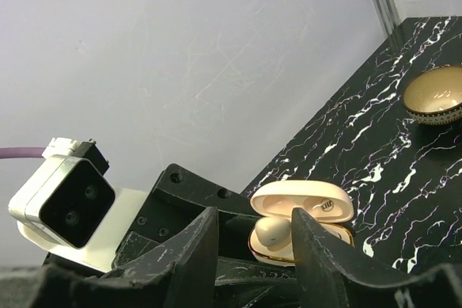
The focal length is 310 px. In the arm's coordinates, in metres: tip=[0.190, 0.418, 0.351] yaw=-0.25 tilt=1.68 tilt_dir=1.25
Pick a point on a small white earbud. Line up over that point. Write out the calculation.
Small white earbud: pixel (273, 230)
Where the gripper would land: (266, 228)
Error right in the picture ≈ 0.003 m
Error up in the picture ≈ -0.001 m
Picture right, in the arm's axes = (cos(yaw), sin(yaw)) = (cos(-0.25), sin(-0.25)) = (0.969, -0.247)
Picture up, in the arm's axes = (-sin(yaw), cos(yaw)) = (0.247, 0.969)
Move = error right · picture right + error up · picture up = 0.003 · (0.969, -0.247) + (-0.001) · (0.247, 0.969) = (0.003, -0.002) m
New position = tip + move = (0.190, 0.418) + (0.003, -0.002) = (0.193, 0.416) m
Length of the move = √(0.003² + (-0.002)²) = 0.004 m
Lined up before moving (within 0.02 m)? 0.004 < 0.02, so yes
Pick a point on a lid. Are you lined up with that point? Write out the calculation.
Lid: pixel (322, 199)
Where the gripper would land: (266, 228)
Error right in the picture ≈ 0.030 m
Error up in the picture ≈ 0.007 m
Picture right, in the arm's axes = (cos(yaw), sin(yaw)) = (cos(-0.25), sin(-0.25)) = (0.969, -0.247)
Picture up, in the arm's axes = (-sin(yaw), cos(yaw)) = (0.247, 0.969)
Move = error right · picture right + error up · picture up = 0.030 · (0.969, -0.247) + 0.007 · (0.247, 0.969) = (0.031, -0.001) m
New position = tip + move = (0.190, 0.418) + (0.031, -0.001) = (0.221, 0.417) m
Length of the move = √(0.031² + (-0.001)²) = 0.031 m
Lined up (within 0.02 m)? 0.031 ≥ 0.02, so no
